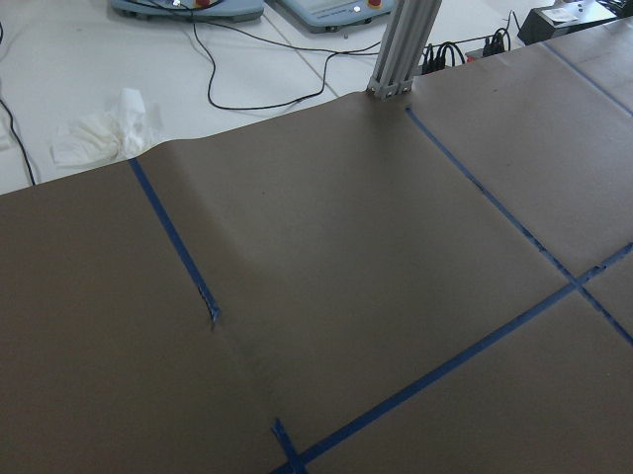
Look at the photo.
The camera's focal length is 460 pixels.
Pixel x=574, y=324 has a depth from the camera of 21 in.
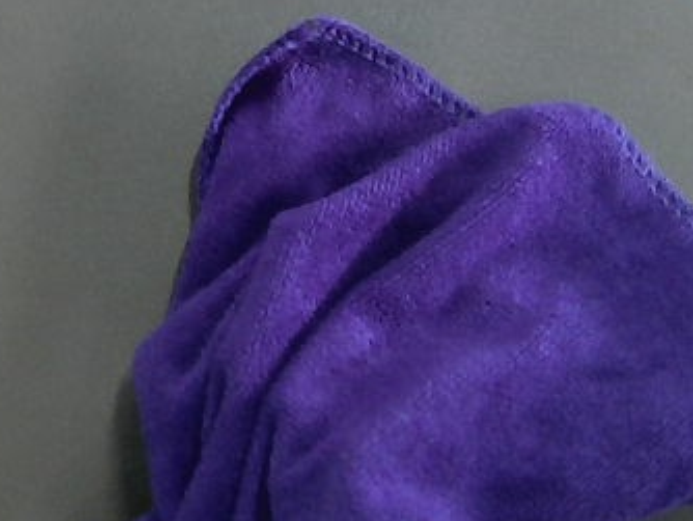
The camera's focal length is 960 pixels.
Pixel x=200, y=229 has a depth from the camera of 8 in.
